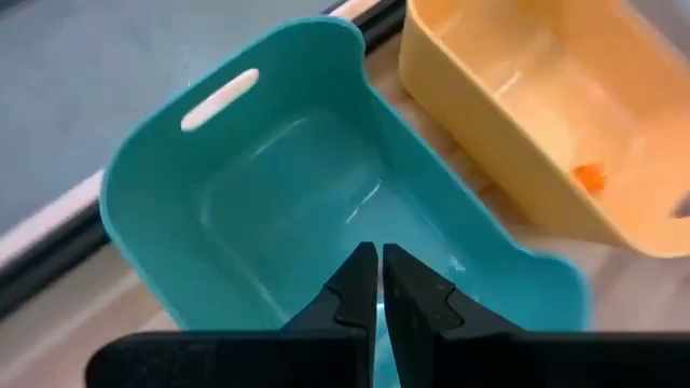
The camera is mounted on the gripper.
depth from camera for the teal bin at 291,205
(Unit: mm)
About 226 millimetres.
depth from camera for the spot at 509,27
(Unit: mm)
About 265 millimetres.
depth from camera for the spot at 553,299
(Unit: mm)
About 172 millimetres.
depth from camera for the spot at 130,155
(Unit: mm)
About 149 millimetres.
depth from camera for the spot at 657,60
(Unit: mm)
About 227 millimetres.
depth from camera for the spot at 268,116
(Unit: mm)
About 213 millimetres.
